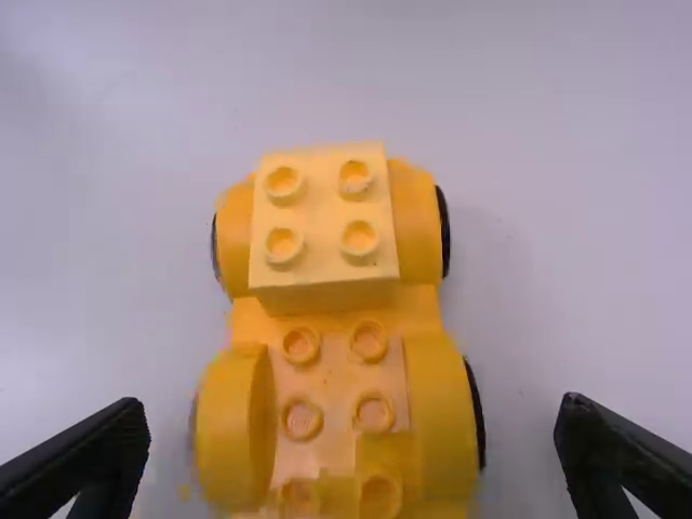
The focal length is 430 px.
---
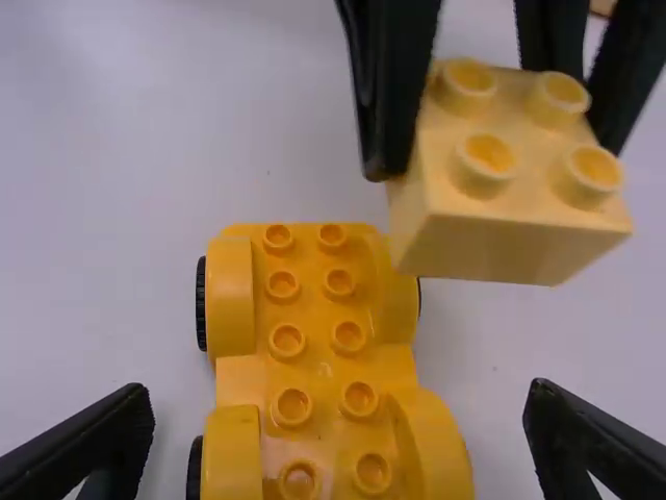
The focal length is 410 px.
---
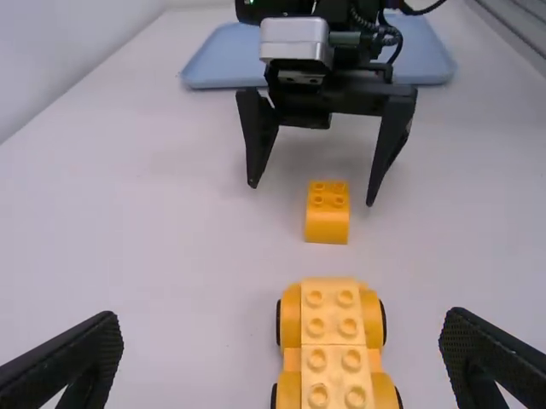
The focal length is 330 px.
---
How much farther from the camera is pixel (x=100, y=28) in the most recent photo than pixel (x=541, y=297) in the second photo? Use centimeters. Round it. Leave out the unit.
45
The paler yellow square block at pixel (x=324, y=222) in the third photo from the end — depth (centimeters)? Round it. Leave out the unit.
9
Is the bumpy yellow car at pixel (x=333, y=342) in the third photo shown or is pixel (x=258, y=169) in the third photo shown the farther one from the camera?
pixel (x=258, y=169) in the third photo shown
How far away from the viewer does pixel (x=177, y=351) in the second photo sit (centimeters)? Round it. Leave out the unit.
12
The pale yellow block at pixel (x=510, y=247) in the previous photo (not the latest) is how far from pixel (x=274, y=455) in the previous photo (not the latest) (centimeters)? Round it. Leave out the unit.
6
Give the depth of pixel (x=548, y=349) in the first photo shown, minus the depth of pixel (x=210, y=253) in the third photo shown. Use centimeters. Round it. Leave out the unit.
-14
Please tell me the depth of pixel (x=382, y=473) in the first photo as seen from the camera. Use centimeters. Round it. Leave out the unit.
8
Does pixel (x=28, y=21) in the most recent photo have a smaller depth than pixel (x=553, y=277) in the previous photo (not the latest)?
No.
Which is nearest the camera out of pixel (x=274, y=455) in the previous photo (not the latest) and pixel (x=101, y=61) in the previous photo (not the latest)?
pixel (x=274, y=455) in the previous photo (not the latest)
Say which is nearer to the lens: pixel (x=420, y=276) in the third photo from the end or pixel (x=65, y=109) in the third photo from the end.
pixel (x=420, y=276) in the third photo from the end
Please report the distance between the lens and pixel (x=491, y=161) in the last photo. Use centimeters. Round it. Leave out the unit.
31
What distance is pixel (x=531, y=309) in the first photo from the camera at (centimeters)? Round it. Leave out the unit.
12
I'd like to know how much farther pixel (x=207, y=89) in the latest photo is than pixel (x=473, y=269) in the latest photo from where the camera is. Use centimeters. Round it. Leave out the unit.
24
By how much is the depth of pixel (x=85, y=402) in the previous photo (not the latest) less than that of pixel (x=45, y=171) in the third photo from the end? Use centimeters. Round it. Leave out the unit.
5
